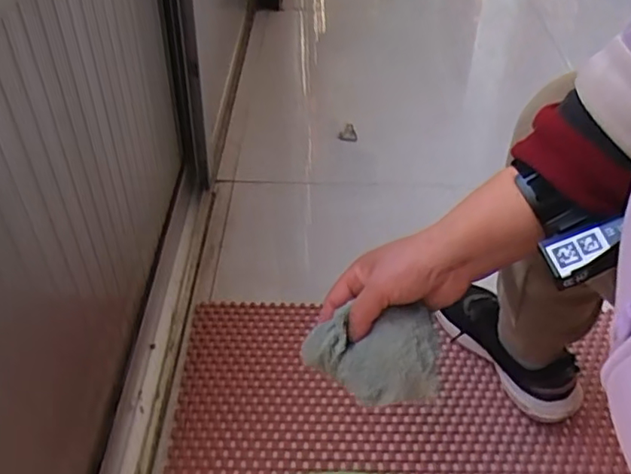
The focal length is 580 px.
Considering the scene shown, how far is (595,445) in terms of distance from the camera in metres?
0.743

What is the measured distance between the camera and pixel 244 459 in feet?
2.358

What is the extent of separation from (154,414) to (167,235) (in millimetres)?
279

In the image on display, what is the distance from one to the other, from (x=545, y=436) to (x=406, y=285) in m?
0.447

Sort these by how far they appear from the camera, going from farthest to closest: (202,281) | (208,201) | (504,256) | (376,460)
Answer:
(208,201)
(202,281)
(376,460)
(504,256)

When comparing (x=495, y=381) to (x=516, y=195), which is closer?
(x=516, y=195)

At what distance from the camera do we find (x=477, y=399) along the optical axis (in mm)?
779

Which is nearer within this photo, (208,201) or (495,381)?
(495,381)

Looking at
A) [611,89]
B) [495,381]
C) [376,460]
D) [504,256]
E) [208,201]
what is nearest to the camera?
[611,89]

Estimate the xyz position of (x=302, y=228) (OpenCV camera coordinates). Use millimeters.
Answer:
(-23, -15, 1015)

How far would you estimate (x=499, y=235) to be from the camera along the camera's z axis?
1.383ft

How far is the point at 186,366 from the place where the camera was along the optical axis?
80.4 centimetres

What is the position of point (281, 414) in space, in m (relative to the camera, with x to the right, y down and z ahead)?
(-0.045, 0.233, 0.761)

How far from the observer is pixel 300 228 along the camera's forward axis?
39.98 inches

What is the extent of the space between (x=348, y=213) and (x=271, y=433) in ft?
1.402

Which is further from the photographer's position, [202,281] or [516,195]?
[202,281]

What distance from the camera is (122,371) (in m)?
0.720

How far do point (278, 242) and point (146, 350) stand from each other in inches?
11.63

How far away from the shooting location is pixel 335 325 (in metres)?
0.466

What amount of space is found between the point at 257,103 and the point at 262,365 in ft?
2.073

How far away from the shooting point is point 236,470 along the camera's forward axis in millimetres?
708

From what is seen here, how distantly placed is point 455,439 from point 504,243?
1.343 ft

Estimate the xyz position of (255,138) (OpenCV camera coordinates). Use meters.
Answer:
(-0.127, -0.209, 1.225)
